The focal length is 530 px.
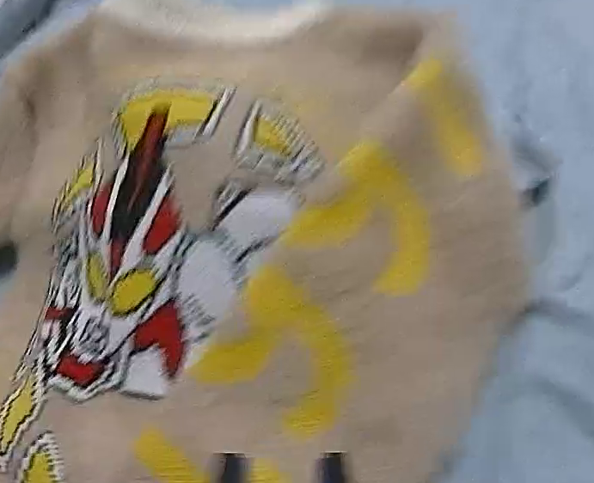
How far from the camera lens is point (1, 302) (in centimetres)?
32.1

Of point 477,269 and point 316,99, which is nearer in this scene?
point 477,269

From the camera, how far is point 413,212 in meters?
0.23

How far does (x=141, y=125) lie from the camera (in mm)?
296

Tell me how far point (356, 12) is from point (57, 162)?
0.21 m

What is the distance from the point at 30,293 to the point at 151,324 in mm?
114

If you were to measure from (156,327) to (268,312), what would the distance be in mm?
78

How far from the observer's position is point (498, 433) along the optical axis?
232 millimetres

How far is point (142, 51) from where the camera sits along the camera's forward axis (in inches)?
12.27

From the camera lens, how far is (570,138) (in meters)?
0.32

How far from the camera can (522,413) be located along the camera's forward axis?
9.19 inches

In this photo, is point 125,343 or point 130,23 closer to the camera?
point 125,343

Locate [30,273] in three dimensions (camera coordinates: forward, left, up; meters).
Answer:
(0.326, 0.180, -0.017)

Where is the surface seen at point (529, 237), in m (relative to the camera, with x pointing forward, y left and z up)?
(0.274, -0.129, 0.006)

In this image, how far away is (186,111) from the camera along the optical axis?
28.9cm

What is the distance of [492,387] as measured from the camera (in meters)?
0.24

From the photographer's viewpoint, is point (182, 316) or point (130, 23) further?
point (130, 23)

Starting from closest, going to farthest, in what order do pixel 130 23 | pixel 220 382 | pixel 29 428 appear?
pixel 220 382 → pixel 29 428 → pixel 130 23

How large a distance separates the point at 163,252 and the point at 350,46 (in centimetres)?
16.2

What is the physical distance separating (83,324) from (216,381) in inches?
4.41

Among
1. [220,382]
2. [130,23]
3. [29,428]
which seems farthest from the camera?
[130,23]

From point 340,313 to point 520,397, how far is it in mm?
106

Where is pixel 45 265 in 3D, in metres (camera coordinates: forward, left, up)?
(0.319, 0.164, -0.011)
